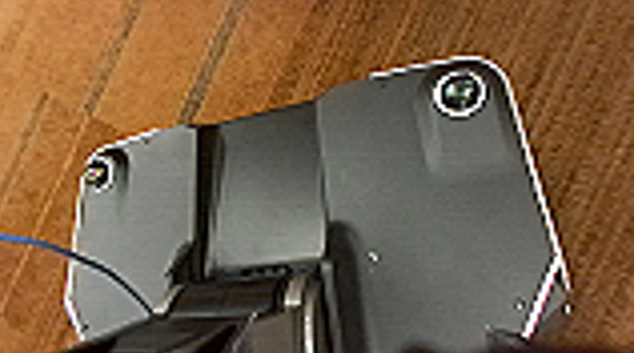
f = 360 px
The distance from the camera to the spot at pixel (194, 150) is 525 millimeters.
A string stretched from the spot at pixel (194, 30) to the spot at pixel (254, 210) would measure 616 millimeters.
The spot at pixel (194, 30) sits 904 millimeters from the camera.
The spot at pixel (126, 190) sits 546 millimeters from the camera.
